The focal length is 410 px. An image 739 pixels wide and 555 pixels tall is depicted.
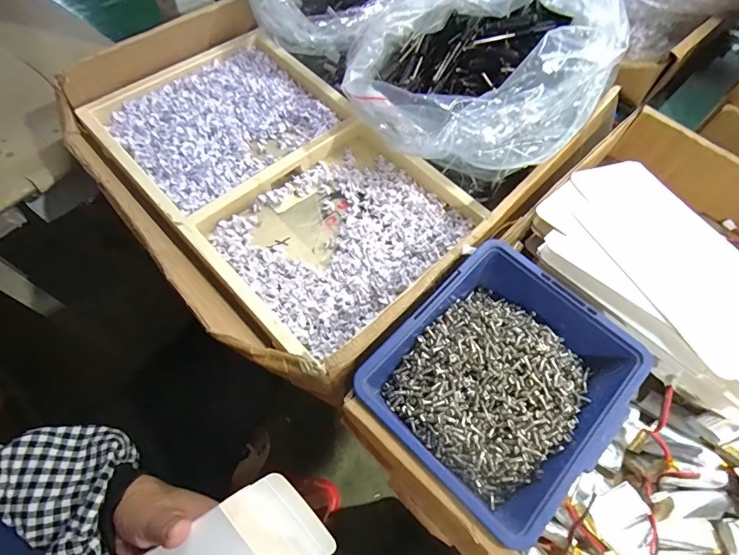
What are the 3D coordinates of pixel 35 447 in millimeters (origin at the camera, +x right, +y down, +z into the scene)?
(-251, 128, 304)

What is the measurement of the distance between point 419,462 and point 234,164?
28.3cm

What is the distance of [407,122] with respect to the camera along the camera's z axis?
0.326m

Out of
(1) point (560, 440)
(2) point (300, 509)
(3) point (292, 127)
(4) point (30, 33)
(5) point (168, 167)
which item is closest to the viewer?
(1) point (560, 440)

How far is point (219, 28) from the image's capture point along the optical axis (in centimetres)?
39.5

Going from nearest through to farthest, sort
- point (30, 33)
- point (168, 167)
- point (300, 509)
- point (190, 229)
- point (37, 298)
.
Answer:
point (300, 509), point (190, 229), point (168, 167), point (30, 33), point (37, 298)

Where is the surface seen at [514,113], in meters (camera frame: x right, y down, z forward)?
(0.104, -0.118, 0.292)

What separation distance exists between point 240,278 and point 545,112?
25.4 centimetres

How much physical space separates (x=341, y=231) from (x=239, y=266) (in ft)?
0.280

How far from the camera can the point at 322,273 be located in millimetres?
312

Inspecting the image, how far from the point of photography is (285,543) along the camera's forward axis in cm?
27.6

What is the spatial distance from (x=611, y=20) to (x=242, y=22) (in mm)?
324

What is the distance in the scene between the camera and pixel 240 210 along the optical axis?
0.335 metres

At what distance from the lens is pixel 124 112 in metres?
0.367

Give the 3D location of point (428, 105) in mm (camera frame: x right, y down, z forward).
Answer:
(46, -134, 316)

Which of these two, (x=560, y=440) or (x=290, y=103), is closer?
(x=560, y=440)

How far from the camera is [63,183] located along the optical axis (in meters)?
0.373

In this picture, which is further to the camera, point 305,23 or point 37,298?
point 37,298

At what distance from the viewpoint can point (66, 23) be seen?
0.456 meters

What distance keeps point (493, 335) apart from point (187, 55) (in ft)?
1.246

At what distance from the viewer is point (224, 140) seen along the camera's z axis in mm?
363

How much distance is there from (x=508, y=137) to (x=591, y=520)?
25.7 centimetres

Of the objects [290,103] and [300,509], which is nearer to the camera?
[300,509]
